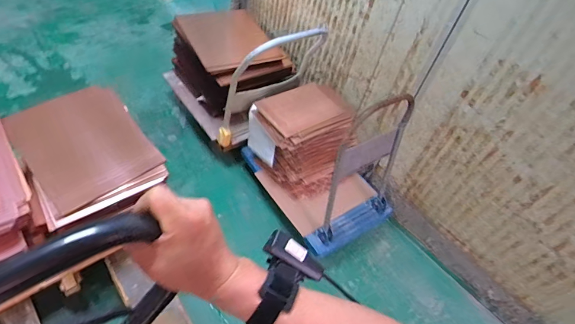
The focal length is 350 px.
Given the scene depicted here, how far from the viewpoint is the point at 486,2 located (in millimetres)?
1187

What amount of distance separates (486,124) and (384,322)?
124.5 cm

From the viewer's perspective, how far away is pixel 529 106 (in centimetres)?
123.8

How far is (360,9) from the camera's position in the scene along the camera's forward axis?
154.6 centimetres

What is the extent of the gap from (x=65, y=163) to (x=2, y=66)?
1.624 metres

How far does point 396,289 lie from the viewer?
5.562 feet

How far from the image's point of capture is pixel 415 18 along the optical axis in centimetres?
136.0

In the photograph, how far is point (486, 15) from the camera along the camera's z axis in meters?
1.221

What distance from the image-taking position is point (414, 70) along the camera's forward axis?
147.1 centimetres

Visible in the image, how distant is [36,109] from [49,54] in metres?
1.594

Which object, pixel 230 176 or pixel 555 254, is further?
pixel 230 176

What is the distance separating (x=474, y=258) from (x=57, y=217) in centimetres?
171.1

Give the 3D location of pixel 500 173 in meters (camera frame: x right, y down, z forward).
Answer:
(0.849, 0.043, 1.423)

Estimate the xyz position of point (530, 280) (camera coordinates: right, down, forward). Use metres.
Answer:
(1.009, 0.491, 1.516)

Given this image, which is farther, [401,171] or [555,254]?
[401,171]

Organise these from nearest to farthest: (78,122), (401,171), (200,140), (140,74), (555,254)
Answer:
1. (78,122)
2. (555,254)
3. (401,171)
4. (200,140)
5. (140,74)

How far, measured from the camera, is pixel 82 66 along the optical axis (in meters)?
2.345

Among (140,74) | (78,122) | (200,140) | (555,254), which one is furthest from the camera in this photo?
(140,74)

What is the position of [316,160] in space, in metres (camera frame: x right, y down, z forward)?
(0.138, -0.010, 1.695)

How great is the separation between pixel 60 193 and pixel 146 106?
110.3cm

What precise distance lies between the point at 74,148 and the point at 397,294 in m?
1.494

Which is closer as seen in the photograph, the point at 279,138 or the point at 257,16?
the point at 279,138

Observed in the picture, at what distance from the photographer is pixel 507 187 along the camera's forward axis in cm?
143.1
